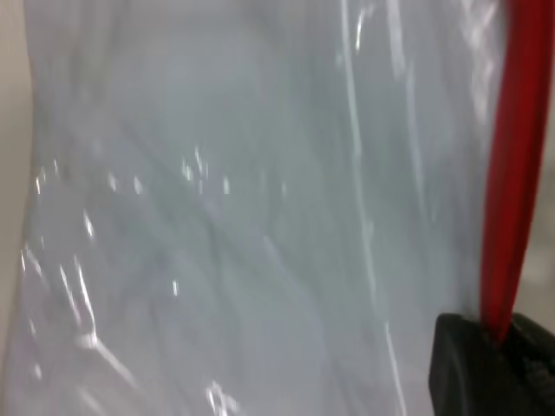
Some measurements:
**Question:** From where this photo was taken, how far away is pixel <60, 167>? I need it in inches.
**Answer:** 10.1 inches

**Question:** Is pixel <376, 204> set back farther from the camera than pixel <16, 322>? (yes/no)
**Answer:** No

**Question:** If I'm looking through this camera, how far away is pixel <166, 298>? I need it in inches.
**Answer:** 9.4 inches

